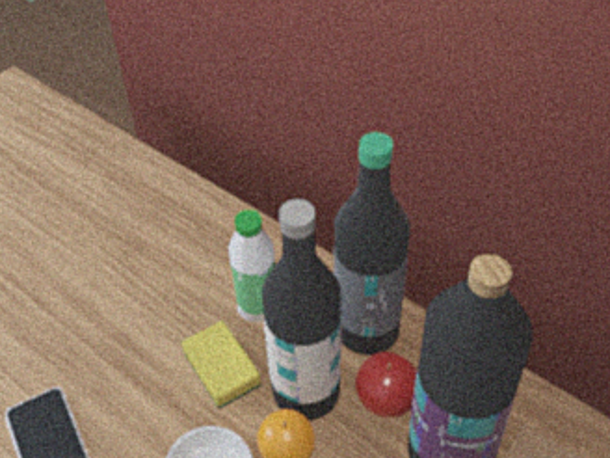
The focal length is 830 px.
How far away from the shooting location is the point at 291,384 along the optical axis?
866 millimetres

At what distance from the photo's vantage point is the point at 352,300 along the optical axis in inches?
35.36

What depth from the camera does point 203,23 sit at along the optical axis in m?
1.304

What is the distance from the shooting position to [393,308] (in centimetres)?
91.4
